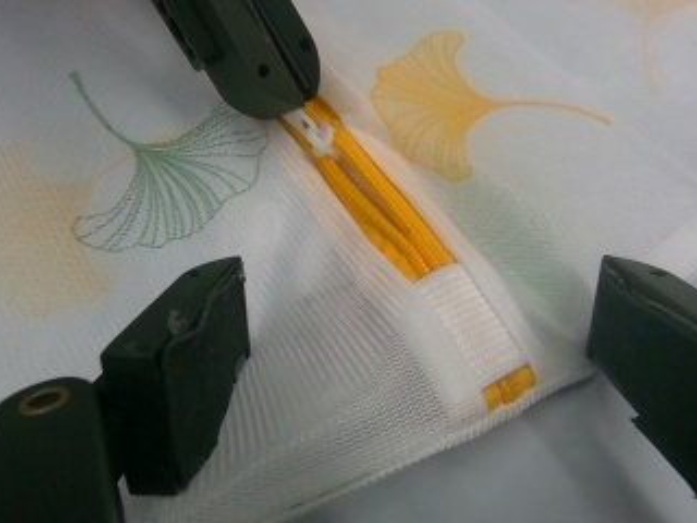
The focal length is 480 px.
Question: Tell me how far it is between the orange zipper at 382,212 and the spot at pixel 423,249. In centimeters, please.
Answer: My estimate is 1.5 centimeters.

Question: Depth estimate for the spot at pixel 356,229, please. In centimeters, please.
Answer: Around 11.2 centimeters.

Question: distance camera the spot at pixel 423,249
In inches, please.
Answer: 4.1 inches.

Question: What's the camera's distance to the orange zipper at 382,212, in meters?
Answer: Roughly 0.113 meters.

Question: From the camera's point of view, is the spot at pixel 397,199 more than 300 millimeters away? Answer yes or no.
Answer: no

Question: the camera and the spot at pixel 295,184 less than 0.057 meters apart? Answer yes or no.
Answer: no

